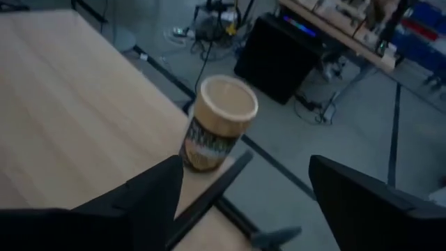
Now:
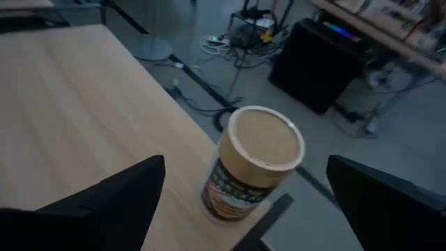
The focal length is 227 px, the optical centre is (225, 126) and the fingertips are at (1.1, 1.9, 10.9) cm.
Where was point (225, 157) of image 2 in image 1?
[199, 113]
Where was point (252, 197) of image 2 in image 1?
[220, 146]
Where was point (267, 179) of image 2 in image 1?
[231, 129]
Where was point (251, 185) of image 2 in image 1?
[219, 135]
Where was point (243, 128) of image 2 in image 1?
[212, 92]
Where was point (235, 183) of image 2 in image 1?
[206, 134]
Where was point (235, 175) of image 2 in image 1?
[207, 127]
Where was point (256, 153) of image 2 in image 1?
[223, 108]
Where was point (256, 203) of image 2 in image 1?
[223, 153]
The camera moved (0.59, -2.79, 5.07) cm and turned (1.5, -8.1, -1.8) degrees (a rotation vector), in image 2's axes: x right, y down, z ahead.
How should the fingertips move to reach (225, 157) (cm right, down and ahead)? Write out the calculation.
Same point in image 1: (199, 113)
Lens distortion: small
Without the rotation = (199, 113) rotated by (-1.5, 8.1, 1.8) degrees = (232, 119)
Parallax in y = 119 - 157 = -38 px
Pixels from centre = 119 - 126 = -7 px
Depth = (focal length × move down - pixels from centre × move ahead) / parallax = (227 × (-2.79) - (-7) × 5.07) / (-38) = (-633.33 - (-35.49)) / (-38) = -597.84 / (-38) = 15.7 cm
Right of the camera = (x - centre x) × depth / focal length = (225 - 225) × 15.7 / 227 = 0.0 cm
Down from the camera = (y - centre y) × depth / focal length = (157 - 126) × 15.7 / 227 = 2.1 cm
From the fingertips = (right, down, depth) - fingertips = (0.0, 2.1, 15.7) - (1.1, 1.9, 10.9) = (-1.1, 0.2, 4.8) cm
Would closing now pinch that exact spot? no
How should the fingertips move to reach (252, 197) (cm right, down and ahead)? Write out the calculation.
Same point in image 1: (220, 146)
Lens distortion: small
Without the rotation = (220, 146) rotated by (-1.5, 8.1, 1.8) degrees = (252, 153)
Parallax in y = 153 - 197 = -44 px
Pixels from centre = 153 - 126 = 27 px
Depth = (focal length × move down - pixels from centre × move ahead) / parallax = (227 × (-2.79) - 27 × 5.07) / (-44) = (-633.33 - 136.89) / (-44) = -770.22 / (-44) = 17.5 cm
Right of the camera = (x - centre x) × depth / focal length = (252 - 225) × 17.5 / 227 = 2.1 cm
Down from the camera = (y - centre y) × depth / focal length = (197 - 126) × 17.5 / 227 = 5.5 cm
From the fingertips = (right, down, depth) - fingertips = (2.1, 5.5, 17.5) - (1.1, 1.9, 10.9) = (1.0, 3.6, 6.6) cm
Would closing now pinch that exact spot? no
